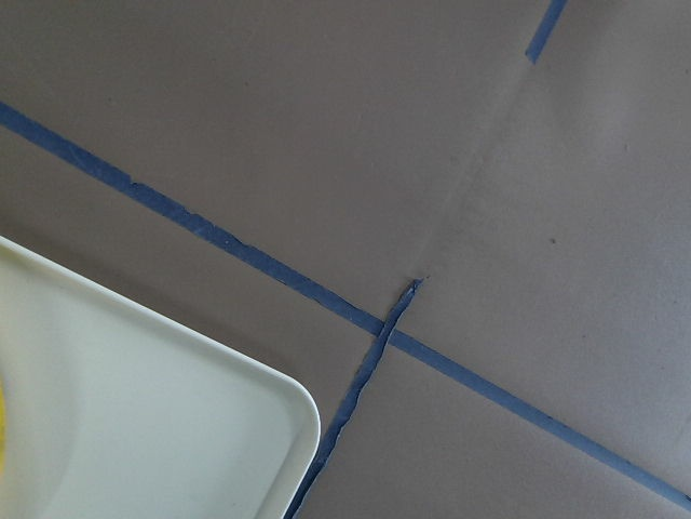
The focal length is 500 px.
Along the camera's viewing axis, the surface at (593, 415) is 0.36 m out.
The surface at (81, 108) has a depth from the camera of 0.25 m.
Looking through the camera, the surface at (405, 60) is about 0.31 m away.
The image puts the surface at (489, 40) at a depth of 0.33 m.
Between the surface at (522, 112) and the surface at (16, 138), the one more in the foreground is the surface at (16, 138).
